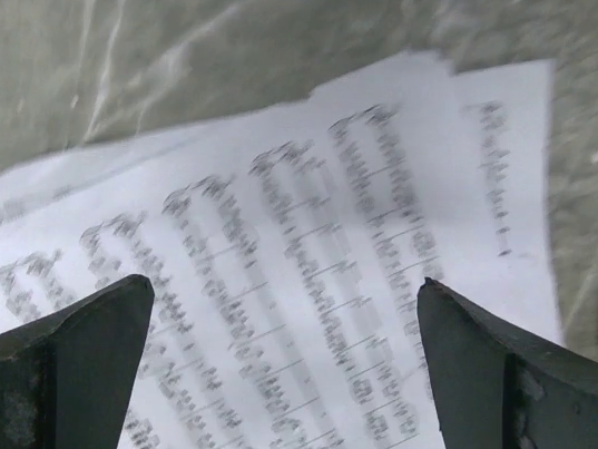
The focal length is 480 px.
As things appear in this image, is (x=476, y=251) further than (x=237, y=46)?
Yes

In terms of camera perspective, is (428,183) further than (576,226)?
No

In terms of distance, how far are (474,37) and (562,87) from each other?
0.06 metres

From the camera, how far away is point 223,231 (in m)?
0.24

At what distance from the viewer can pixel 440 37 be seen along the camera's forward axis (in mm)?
241

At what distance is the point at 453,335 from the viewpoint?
0.372 ft

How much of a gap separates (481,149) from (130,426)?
227 mm

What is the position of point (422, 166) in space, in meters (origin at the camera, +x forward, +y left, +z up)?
(0.243, -0.063, 0.029)

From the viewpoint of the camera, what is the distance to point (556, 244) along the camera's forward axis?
0.27 m

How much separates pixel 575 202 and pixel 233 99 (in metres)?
0.20

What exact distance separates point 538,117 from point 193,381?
0.732ft

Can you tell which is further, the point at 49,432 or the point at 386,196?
the point at 386,196

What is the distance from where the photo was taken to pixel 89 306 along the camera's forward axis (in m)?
0.11

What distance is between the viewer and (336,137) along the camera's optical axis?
23.6 centimetres

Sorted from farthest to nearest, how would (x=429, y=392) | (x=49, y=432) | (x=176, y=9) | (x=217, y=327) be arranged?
(x=429, y=392) > (x=217, y=327) > (x=176, y=9) > (x=49, y=432)

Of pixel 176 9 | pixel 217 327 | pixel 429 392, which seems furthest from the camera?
pixel 429 392

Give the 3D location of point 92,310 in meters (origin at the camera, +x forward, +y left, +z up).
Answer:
(0.110, 0.047, -0.020)

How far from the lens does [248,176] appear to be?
0.765 feet

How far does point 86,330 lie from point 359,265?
16.4 centimetres

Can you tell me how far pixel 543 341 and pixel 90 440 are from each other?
99 millimetres

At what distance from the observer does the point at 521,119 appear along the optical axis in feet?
0.80

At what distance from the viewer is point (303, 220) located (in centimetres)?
24.1

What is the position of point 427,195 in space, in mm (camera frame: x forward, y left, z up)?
(246, -66, 15)
